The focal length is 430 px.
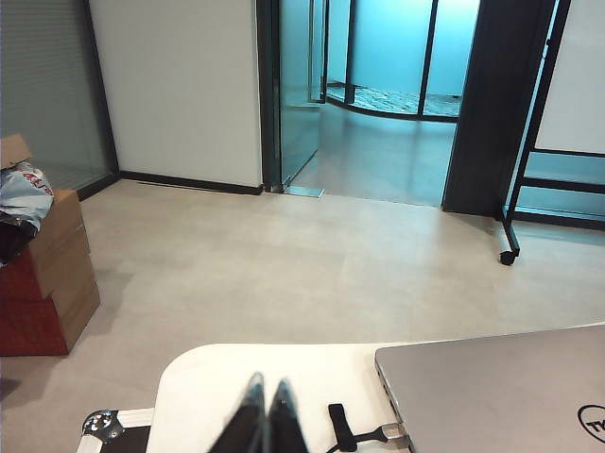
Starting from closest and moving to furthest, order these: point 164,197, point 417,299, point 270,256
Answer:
1. point 417,299
2. point 270,256
3. point 164,197

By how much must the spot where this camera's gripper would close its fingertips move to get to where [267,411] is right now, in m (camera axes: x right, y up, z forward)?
(-0.028, -0.124, 0.283)

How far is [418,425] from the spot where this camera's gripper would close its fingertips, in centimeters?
29.5

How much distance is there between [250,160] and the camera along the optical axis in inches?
99.58

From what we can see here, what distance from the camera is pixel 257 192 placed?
260.3 centimetres

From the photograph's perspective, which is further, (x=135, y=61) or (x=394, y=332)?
(x=135, y=61)

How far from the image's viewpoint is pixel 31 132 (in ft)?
6.956

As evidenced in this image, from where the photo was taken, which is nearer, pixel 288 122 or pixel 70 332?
pixel 70 332

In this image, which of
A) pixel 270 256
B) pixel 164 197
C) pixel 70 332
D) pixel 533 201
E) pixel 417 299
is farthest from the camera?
pixel 164 197

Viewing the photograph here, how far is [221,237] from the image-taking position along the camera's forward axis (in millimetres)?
2113

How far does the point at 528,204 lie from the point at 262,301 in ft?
5.197

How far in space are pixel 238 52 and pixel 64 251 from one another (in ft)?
4.603

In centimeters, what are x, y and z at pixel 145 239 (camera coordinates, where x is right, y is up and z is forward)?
(-80.1, -5.6, 208.2)

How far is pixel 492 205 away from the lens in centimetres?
233.6

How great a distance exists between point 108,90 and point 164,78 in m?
0.397

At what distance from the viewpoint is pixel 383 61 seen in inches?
103.97

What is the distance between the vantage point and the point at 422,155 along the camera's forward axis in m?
2.942

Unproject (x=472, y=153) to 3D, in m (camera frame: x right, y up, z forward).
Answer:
(0.844, 0.390, 2.250)

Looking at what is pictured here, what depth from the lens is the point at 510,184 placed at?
2.224 metres

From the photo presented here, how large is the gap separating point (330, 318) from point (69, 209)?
0.938 m

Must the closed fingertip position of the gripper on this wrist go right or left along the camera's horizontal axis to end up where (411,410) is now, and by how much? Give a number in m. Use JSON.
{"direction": "right", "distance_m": 0.094}

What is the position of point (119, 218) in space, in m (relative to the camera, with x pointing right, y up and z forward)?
(-1.014, 0.049, 2.288)

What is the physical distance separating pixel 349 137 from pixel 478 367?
8.858ft

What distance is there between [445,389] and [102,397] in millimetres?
1165

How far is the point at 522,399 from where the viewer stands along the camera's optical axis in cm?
37.1

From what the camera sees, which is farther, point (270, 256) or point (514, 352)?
point (270, 256)

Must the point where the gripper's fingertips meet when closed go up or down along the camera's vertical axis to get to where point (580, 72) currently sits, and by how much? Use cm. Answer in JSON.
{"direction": "up", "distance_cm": 66.9}
